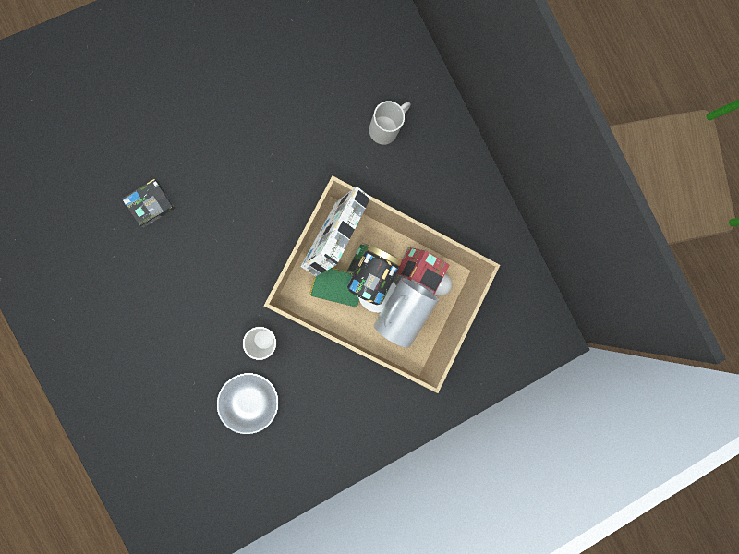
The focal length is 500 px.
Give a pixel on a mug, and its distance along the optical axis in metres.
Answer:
[388, 121], 1.217 metres

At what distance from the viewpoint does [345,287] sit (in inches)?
42.82

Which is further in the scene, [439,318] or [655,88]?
[655,88]

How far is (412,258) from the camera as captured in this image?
1.136 m

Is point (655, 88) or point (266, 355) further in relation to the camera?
point (655, 88)

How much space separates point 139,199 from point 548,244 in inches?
39.74

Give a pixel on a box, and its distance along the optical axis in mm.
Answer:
(148, 203), 1123 mm

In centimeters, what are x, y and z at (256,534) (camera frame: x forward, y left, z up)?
(114.9, 26.0, -59.0)

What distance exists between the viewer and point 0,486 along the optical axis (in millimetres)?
1870

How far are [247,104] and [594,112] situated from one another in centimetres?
75.8

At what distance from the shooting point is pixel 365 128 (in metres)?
1.214

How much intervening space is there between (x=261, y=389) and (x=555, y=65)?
920 mm

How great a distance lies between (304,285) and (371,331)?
0.194m

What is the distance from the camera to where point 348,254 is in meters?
1.195

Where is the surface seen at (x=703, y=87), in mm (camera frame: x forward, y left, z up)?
(2266, -1512, 859)

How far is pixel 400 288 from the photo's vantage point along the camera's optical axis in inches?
39.55

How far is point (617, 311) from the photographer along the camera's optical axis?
1164 mm

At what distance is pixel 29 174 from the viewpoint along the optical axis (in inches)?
44.20

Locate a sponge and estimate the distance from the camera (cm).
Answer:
(333, 287), 108.2 cm

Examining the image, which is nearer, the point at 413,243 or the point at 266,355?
the point at 266,355
